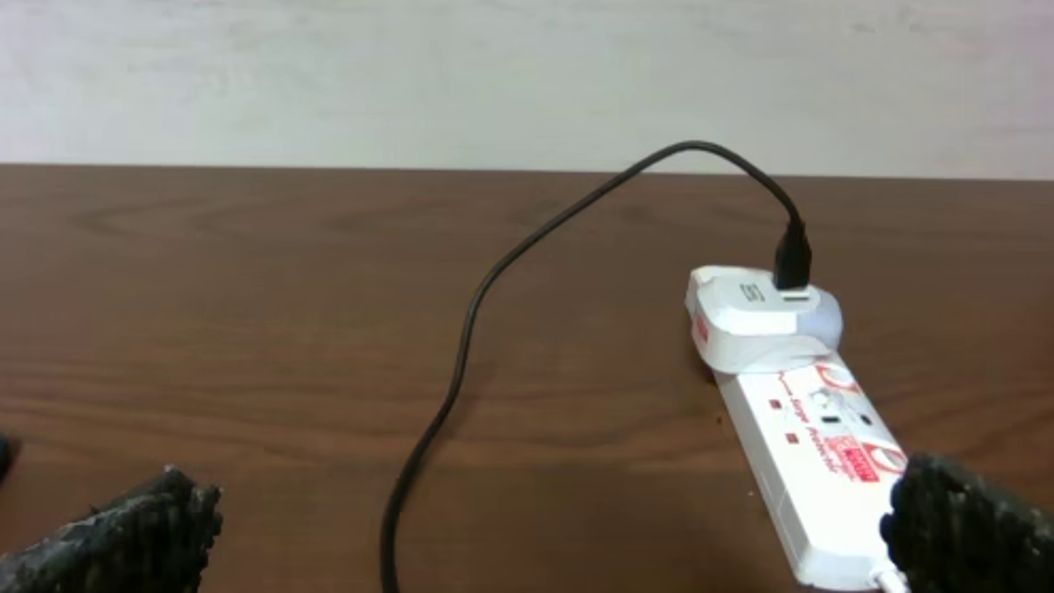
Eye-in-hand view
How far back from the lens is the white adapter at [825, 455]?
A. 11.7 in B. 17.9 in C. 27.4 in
A

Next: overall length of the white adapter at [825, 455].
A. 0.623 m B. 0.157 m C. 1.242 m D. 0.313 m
B

